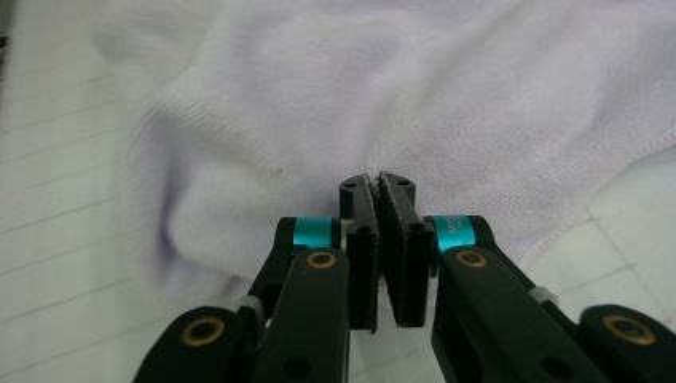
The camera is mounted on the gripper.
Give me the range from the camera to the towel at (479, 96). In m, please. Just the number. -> 0.141
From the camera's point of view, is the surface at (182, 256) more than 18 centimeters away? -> Nope.
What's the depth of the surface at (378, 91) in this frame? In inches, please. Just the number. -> 5.5
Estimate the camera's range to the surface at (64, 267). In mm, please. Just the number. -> 138
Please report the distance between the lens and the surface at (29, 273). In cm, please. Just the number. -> 13.8
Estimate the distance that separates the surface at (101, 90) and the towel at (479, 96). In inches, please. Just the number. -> 7.5
